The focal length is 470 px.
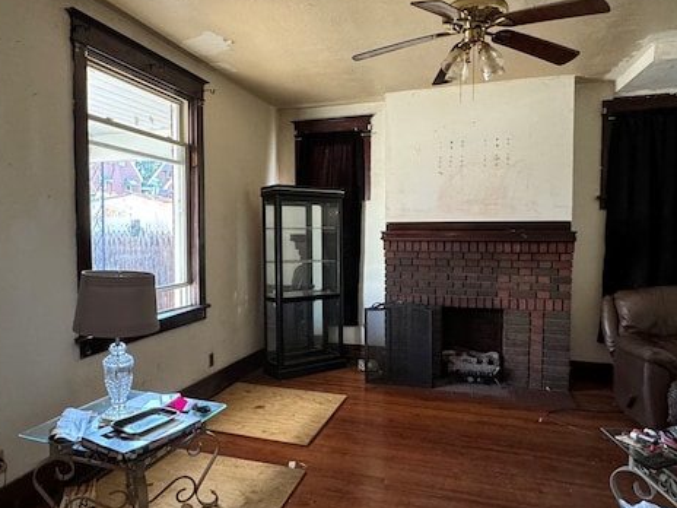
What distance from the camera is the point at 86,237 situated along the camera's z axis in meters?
2.54

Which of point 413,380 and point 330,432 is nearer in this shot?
point 330,432

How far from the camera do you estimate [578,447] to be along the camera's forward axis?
3062 millimetres

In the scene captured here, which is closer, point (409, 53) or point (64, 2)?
point (64, 2)

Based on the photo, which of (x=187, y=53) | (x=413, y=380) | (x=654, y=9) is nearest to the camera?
(x=654, y=9)

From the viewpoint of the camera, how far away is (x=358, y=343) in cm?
501

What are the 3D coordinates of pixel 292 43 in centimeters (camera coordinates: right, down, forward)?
(-33, -148, 329)

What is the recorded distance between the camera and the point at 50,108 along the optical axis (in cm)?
234

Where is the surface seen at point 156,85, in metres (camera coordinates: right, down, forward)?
(-1.28, -1.18, 3.22)

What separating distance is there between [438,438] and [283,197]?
242 cm

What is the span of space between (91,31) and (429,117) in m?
2.92

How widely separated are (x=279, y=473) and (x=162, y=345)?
1.23 m

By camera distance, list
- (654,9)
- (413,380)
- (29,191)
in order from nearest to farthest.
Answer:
1. (29,191)
2. (654,9)
3. (413,380)

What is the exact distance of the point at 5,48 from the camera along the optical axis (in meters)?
2.09

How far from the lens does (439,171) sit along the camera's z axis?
444 centimetres

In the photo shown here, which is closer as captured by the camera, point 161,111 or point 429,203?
point 161,111

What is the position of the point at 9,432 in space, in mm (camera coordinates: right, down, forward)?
(-1553, 843, 2099)

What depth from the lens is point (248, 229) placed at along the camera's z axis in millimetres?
4563

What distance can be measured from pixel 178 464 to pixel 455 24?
2.84 m

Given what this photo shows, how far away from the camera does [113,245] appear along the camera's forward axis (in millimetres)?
2851

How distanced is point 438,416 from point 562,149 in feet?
8.20

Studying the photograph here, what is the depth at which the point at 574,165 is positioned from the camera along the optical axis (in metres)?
4.41

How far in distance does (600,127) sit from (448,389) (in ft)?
8.85
